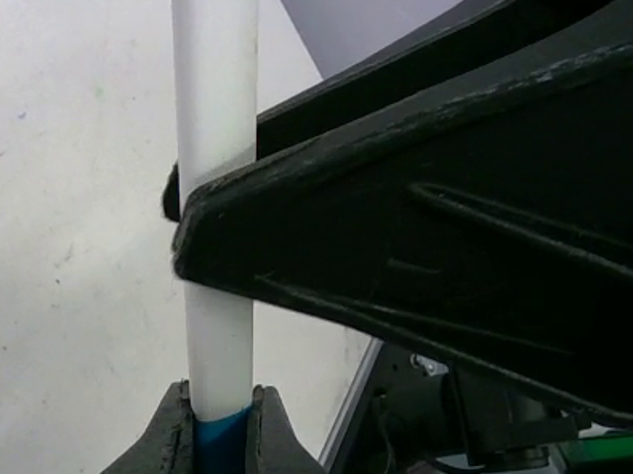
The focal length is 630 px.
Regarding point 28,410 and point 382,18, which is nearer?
point 28,410

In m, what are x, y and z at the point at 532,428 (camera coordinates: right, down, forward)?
(0.141, 0.125, 0.406)

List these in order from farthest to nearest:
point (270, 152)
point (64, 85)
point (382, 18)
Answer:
1. point (382, 18)
2. point (64, 85)
3. point (270, 152)

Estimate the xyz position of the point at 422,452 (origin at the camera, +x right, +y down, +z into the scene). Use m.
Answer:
(0.079, 0.162, 0.462)

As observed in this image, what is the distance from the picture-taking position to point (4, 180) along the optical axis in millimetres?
295

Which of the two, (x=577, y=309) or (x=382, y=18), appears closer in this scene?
(x=577, y=309)

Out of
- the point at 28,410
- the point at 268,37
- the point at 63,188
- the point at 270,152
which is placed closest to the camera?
the point at 270,152

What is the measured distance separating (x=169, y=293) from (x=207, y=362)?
25.9 centimetres

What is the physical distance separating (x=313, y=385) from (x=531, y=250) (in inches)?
14.72

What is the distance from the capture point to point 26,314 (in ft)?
0.917

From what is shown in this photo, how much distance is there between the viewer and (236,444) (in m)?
0.120

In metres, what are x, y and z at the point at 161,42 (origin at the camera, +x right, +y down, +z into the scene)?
(-0.108, -0.134, 0.437)

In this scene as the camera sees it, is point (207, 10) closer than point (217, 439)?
Yes

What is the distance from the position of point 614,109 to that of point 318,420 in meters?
0.386

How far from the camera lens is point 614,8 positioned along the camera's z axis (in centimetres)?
9.3

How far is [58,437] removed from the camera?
0.889 ft

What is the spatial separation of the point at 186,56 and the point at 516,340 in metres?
0.069

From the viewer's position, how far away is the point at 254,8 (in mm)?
94

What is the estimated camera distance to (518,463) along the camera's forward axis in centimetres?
42.0

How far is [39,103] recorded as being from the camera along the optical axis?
0.329 meters

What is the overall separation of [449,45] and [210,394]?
3.09 inches

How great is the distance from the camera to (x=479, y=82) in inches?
3.54

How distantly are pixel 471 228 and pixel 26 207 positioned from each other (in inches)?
10.37
